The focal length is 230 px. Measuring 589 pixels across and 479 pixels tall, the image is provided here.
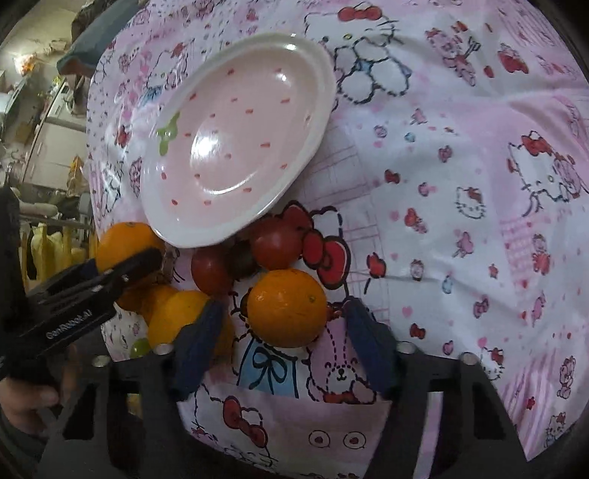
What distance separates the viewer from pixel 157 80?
9.34 inches

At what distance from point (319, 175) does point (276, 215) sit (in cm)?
3.8

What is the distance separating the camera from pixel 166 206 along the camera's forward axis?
0.182m

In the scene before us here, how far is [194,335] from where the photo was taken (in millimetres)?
81

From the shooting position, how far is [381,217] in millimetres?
118

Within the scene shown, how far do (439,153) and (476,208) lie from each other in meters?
0.035

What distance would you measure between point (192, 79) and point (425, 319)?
28.6cm

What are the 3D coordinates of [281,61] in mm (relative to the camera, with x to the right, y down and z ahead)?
(-9, -152, 156)

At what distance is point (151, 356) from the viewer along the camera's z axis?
0.213ft

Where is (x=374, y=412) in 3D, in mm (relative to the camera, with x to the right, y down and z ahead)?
(44, 92, 94)

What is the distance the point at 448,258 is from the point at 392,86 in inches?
4.34

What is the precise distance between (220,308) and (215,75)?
0.222 m

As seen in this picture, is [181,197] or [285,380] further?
[181,197]

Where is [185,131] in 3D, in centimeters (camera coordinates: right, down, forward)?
(-11.1, -11.2, 20.3)

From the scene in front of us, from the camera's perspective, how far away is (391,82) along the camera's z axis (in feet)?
0.385

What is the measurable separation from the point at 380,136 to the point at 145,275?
0.608 feet

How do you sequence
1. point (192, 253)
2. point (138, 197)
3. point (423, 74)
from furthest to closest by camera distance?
1. point (138, 197)
2. point (192, 253)
3. point (423, 74)

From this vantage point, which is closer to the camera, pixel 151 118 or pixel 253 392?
pixel 253 392

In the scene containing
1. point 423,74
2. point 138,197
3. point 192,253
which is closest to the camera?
point 423,74

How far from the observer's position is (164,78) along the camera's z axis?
0.753ft

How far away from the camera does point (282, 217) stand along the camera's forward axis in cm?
14.9

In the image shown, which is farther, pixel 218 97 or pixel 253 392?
pixel 218 97

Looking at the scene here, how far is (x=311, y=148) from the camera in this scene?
0.115 m
